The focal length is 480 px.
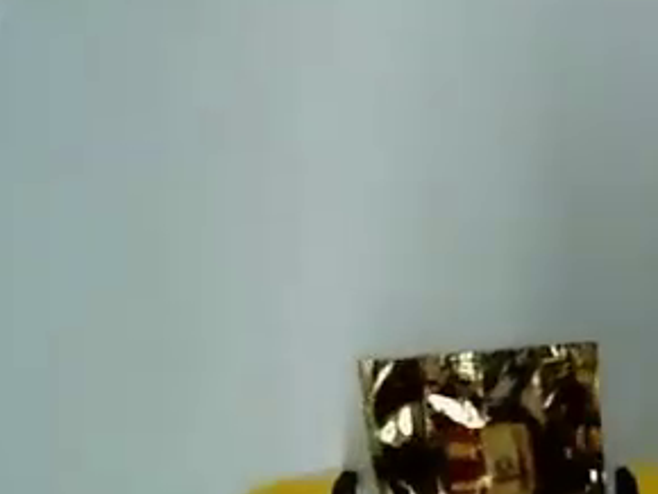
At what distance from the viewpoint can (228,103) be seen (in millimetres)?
148

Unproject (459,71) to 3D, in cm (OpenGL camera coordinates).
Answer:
(3.5, 5.0, -12.7)

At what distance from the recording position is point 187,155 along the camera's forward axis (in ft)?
0.494

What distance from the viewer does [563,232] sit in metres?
0.114

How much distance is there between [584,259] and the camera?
0.111m

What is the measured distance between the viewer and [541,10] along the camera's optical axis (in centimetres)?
12.1

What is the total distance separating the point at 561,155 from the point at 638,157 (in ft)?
0.073

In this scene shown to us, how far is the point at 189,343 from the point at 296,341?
37mm

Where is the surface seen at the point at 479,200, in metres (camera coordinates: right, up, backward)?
(0.039, 0.012, -0.121)

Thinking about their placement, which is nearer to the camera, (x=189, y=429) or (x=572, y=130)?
(x=572, y=130)

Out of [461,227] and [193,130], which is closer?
[461,227]

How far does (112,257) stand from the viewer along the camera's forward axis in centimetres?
15.7

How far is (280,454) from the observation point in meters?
0.132

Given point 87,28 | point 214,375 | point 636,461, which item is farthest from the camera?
point 87,28

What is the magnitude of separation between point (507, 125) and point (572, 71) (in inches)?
1.04

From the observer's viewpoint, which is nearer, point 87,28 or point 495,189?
point 495,189

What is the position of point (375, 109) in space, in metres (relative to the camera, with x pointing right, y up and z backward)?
(0.012, 0.039, -0.133)

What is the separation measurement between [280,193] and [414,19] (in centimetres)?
6.5

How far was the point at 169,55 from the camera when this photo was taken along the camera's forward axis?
0.159 meters

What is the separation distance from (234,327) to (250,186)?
4.1 centimetres

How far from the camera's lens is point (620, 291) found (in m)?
0.107

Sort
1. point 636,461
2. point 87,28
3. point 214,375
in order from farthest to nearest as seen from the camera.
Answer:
point 87,28 → point 214,375 → point 636,461

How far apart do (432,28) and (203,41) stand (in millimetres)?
80
